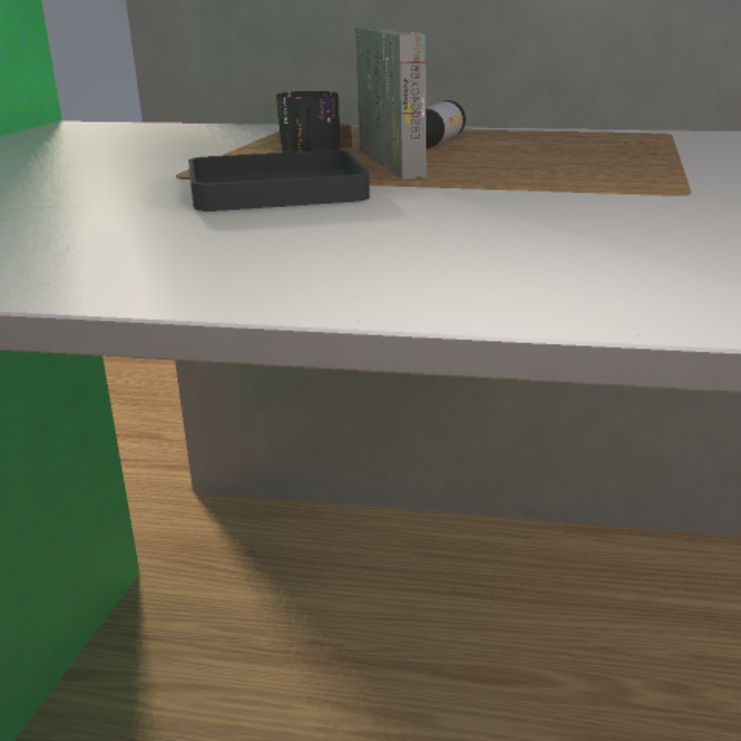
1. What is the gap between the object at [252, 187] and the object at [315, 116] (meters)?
0.027
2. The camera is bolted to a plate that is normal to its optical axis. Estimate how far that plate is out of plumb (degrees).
24
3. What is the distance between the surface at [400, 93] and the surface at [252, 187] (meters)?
0.203
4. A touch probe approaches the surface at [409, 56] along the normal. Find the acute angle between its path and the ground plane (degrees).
0
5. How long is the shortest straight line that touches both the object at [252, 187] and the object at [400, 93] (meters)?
0.049
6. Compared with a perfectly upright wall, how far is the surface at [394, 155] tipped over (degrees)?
0
